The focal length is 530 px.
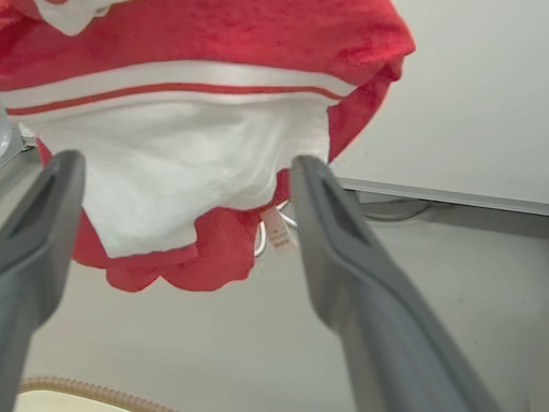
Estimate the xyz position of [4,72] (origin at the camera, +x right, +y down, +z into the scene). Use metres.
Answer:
(-0.077, -0.038, 0.138)

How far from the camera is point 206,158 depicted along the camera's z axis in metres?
0.157

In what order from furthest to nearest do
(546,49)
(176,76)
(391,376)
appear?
(546,49) → (176,76) → (391,376)

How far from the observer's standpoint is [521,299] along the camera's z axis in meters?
0.779

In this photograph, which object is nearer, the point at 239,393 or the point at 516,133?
the point at 239,393

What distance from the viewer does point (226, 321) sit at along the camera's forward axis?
29.32 inches

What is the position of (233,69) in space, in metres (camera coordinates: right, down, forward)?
(-0.012, -0.040, 0.150)

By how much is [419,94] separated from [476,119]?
0.082 metres

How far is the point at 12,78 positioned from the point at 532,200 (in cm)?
79.6

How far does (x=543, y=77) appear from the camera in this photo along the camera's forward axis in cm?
68.8

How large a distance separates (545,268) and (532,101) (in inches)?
9.98

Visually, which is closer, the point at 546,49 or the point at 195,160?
the point at 195,160

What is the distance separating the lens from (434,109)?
749mm

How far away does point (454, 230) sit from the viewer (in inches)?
34.71

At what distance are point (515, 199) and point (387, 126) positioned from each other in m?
0.211

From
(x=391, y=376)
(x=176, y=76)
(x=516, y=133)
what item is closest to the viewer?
(x=391, y=376)

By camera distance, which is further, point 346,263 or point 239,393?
point 239,393

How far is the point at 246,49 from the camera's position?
0.488ft

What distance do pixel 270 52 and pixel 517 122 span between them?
666 mm

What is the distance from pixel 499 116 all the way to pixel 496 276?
0.231m

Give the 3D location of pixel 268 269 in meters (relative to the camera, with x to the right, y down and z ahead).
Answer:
(-0.012, 0.095, 0.816)

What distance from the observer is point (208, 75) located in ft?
0.486

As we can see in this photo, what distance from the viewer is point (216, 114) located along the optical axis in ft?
0.502
